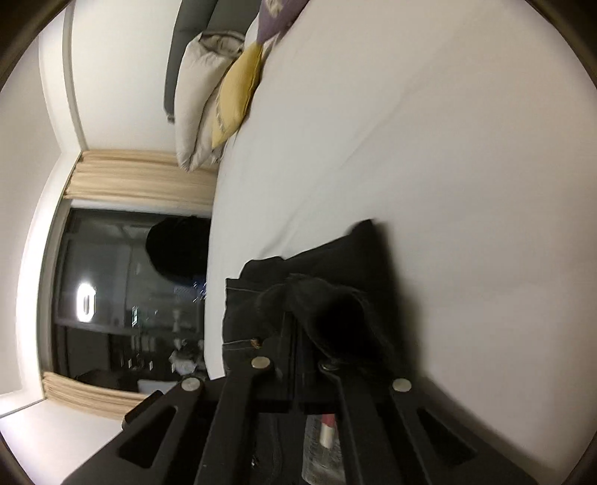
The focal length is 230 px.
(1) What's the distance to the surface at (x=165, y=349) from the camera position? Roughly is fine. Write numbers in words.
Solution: Two hundred sixty-one centimetres
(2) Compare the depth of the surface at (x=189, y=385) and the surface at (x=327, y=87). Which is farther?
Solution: The surface at (x=327, y=87)
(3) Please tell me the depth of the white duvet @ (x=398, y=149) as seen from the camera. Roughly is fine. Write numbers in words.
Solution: Ten centimetres
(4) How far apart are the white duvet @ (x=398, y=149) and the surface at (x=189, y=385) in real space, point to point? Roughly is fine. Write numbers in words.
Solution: Fourteen centimetres
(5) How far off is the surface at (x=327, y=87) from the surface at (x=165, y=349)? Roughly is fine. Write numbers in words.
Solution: Three hundred thirty-eight centimetres
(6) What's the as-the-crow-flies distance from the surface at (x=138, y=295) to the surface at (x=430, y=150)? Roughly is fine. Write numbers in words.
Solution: Two hundred sixty-eight centimetres
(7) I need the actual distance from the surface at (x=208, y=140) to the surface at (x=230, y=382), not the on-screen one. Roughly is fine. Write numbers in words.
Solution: One hundred sixty centimetres
